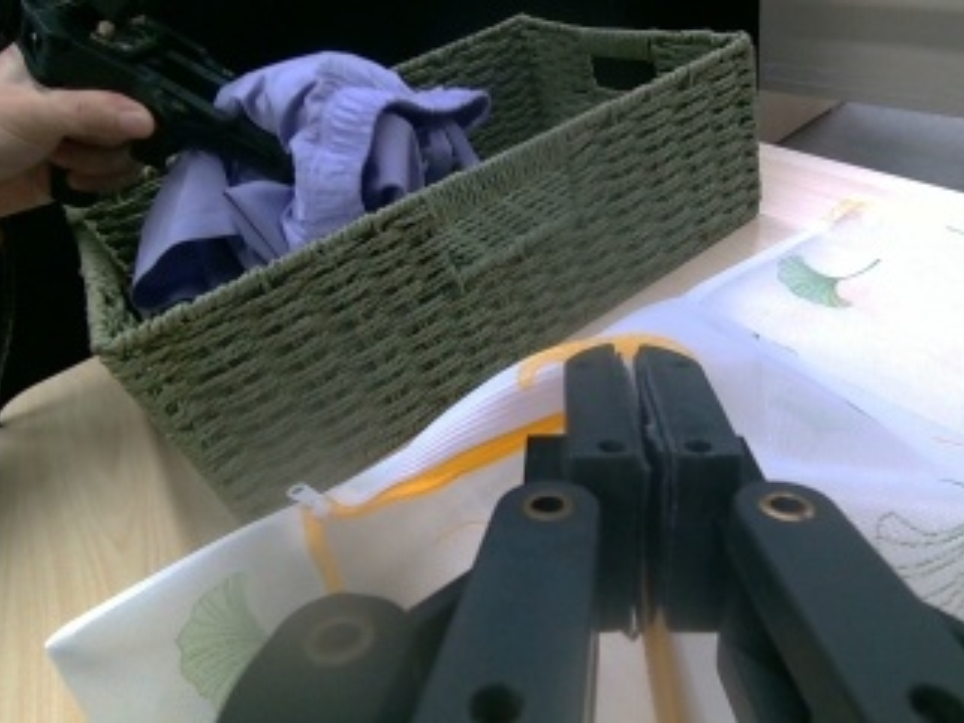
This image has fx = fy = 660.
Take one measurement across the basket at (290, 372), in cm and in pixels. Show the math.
Actual size: about 36.9 cm
Opposite edges: (124, 386), (751, 98)
Size in the image = sqrt((751 - 124)^2 + (386 - 98)^2) = 690 px
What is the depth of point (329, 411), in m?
0.324
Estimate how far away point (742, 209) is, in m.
0.439
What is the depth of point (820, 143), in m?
1.620
